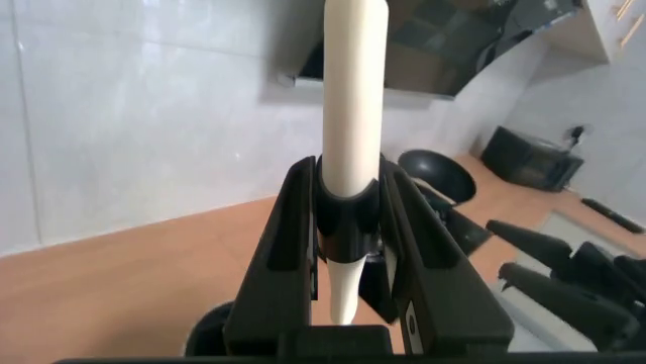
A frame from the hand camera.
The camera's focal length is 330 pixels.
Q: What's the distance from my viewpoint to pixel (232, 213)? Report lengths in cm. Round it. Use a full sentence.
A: Pixel (232, 213) appears at a camera distance of 89 cm.
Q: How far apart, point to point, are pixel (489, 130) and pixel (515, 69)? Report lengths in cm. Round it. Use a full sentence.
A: Going straight from pixel (489, 130) to pixel (515, 69) covers 42 cm.
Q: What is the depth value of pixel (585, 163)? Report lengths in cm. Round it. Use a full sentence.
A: Relative to the camera, pixel (585, 163) sits at a depth of 207 cm.
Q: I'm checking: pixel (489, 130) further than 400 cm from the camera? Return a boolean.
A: False
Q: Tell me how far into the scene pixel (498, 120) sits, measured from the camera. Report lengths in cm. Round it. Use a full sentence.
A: Seen from the camera, pixel (498, 120) lies at a depth of 211 cm.
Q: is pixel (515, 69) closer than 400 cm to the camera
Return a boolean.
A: True
